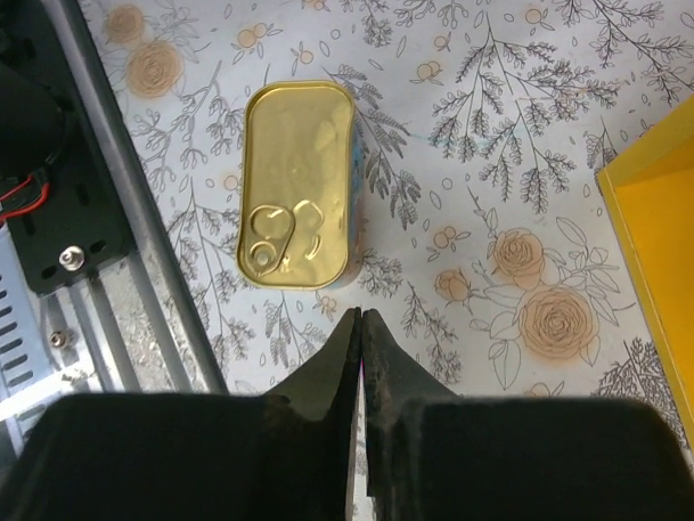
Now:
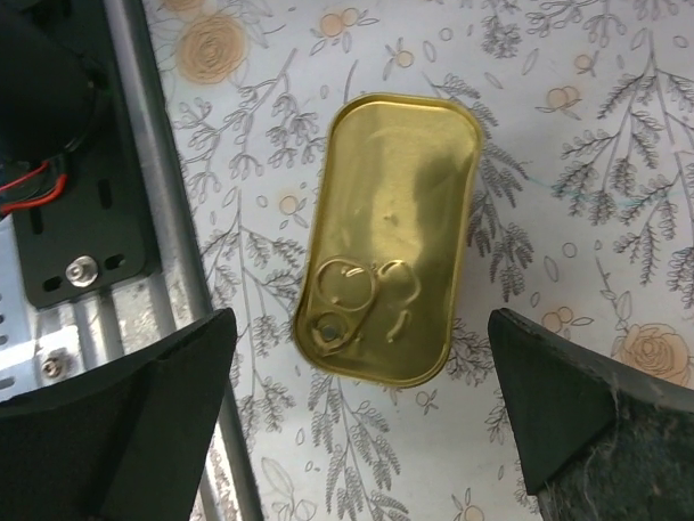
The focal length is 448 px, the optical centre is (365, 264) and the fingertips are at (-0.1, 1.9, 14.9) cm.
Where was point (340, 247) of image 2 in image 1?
[263, 198]
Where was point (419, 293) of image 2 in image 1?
[323, 221]
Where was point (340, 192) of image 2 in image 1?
[259, 159]
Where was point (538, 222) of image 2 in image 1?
[421, 167]
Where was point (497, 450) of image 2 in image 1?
[412, 343]
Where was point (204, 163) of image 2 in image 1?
[160, 160]
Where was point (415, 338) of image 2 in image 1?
[325, 253]
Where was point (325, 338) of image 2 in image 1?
[261, 263]
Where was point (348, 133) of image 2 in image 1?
[259, 116]
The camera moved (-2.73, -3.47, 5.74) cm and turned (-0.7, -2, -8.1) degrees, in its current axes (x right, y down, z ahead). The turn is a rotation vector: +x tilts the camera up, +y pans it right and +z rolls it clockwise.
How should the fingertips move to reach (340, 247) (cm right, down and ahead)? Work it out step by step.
Same point in image 1: (263, 198)
Lens distortion: small
Corrected for the turn = (263, 198) rotated by (0.7, 2, 8.1) degrees = (290, 180)
Disparity in y = 180 − 247 = -67 px
Pixels from centre = 180 − 264 = -84 px
Depth = (focal length × move down − pixels from centre × move ahead) ÷ disparity = (448 × (-3.47) − (-84) × 5.74) ÷ (-67) = (-1554.56 − (-482.16)) ÷ (-67) = -1072.4 ÷ (-67) = 16.0 cm
Right of the camera = (x − centre x) × depth ÷ focal length = (340 − 365) × 16.0 ÷ 448 = -0.9 cm
Down from the camera = (y − centre y) × depth ÷ focal length = (247 − 264) × 16.0 ÷ 448 = -0.6 cm
Offset = (right, down, depth) − fingertips = (-0.9, -0.6, 16.0) − (-0.1, 1.9, 14.9) = (-0.8, -2.5, 1.1) cm
Would closing now pinch that exact spot? no
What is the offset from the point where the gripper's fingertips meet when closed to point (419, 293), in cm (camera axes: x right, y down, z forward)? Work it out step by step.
Same point in image 1: (323, 221)
Lens distortion: small
Corrected for the turn = (323, 221) rotated by (0.7, 2, 8.1) degrees = (345, 211)
Disparity in y = 211 − 293 = -82 px
Pixels from centre = 211 − 264 = -53 px
Depth = (focal length × move down − pixels from centre × move ahead) ÷ disparity = (448 × (-3.47) − (-53) × 5.74) ÷ (-82) = (-1554.56 − (-304.22)) ÷ (-82) = -1250.34 ÷ (-82) = 15.2 cm
Right of the camera = (x − centre x) × depth ÷ focal length = (419 − 365) × 15.2 ÷ 448 = 1.8 cm
Down from the camera = (y − centre y) × depth ÷ focal length = (293 − 264) × 15.2 ÷ 448 = 1.0 cm
Offset = (right, down, depth) − fingertips = (1.8, 1.0, 15.2) − (-0.1, 1.9, 14.9) = (1.9, -0.9, 0.3) cm
Would closing now pinch that exact spot? maybe
